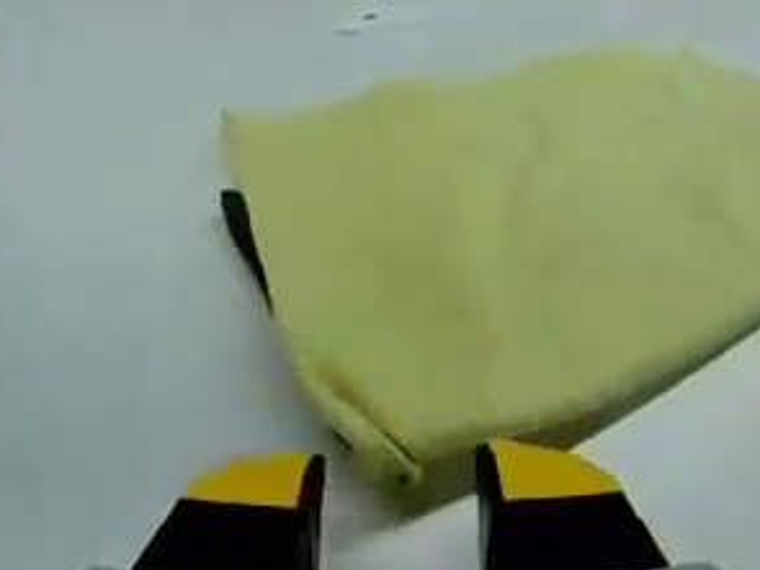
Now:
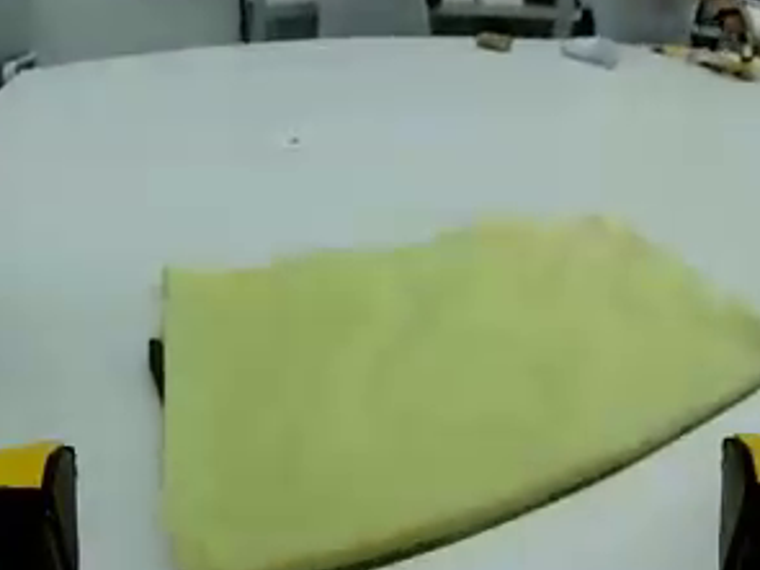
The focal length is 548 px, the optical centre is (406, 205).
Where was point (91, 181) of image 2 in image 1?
[99, 102]
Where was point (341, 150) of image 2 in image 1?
[434, 26]
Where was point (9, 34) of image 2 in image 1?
out of view
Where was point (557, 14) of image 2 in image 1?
out of view
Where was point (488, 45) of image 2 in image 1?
out of view
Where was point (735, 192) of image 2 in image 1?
out of view
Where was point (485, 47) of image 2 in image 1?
out of view
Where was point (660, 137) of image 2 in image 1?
out of view
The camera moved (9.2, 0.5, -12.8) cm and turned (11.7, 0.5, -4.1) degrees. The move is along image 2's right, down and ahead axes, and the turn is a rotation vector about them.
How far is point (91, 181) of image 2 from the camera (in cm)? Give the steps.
Same point in image 1: (99, 102)
Lens distortion: too large to triangulate
Depth ≈ 46.7 cm
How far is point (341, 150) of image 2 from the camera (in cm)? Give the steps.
Same point in image 1: (434, 26)
Lens distortion: small
With the camera's turn undone = (434, 26) rotated by (-11.7, -0.5, 4.1) degrees = (436, 146)
Shift in x = 436 - 341 = 95 px
Pixels from centre = 436 - 406 = 30 px
Depth = (focal length × move right - pixels from centre × move ahead) / shift = (548 × 9.2 - 30 × (-12.8)) / 95 = (5041.6 - (-384)) / 95 = 5425.6 / 95 = 57.1 cm
